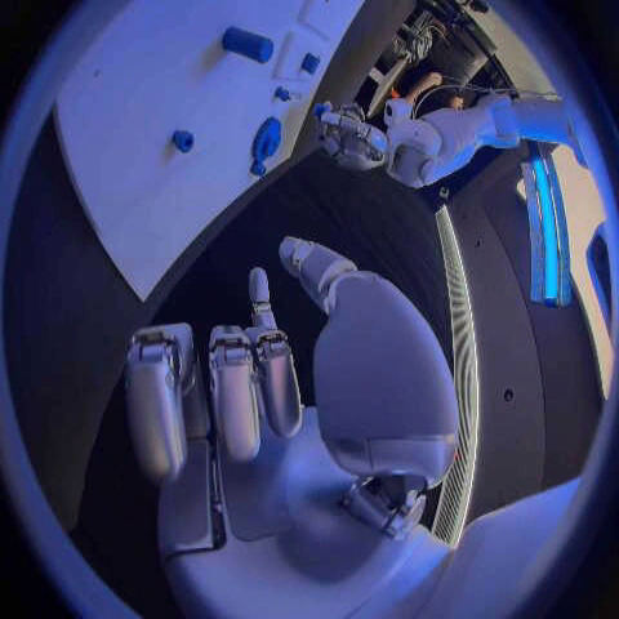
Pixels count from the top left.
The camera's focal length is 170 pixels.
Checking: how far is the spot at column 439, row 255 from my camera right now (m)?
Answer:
1.60m or so.
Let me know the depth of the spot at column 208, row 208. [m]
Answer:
It's roughly 0.20m from the lens.
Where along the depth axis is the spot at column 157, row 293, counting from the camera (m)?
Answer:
Approximately 0.19m.
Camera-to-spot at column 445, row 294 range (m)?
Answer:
Approximately 1.40m.
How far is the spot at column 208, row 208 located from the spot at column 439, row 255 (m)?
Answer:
I get 2.22m.
